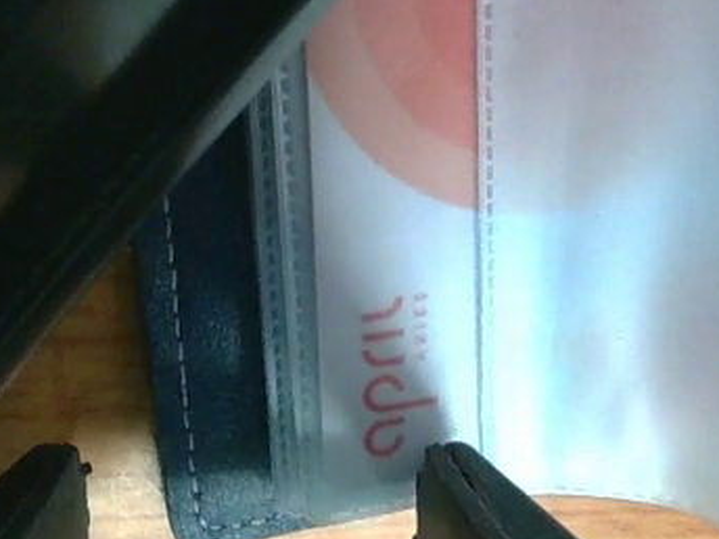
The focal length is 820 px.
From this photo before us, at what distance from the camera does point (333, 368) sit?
101mm

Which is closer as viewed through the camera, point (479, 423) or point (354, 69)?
point (354, 69)

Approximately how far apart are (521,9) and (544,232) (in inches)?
1.10

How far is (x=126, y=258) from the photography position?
0.09 m

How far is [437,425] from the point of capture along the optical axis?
0.357 ft

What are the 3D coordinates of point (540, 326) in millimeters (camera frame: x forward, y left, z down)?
(111, -23, 7)

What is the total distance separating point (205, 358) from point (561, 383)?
0.159 ft

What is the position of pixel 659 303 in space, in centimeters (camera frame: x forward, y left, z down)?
(11.9, -4.0, 0.4)

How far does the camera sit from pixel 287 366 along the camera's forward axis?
100 mm

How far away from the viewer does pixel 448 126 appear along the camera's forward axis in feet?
0.32

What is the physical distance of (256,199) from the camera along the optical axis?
9.1 cm

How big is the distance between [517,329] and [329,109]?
0.129 ft

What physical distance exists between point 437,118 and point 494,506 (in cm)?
4.2

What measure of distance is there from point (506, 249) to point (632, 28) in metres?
0.03

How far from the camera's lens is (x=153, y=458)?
10.3cm

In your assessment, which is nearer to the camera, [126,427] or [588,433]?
[126,427]

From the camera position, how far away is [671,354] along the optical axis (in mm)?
122

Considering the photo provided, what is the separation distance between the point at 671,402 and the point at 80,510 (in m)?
0.08

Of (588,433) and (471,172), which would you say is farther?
(588,433)

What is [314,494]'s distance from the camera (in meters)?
0.11

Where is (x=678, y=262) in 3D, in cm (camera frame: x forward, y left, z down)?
(11.8, -4.2, -0.1)
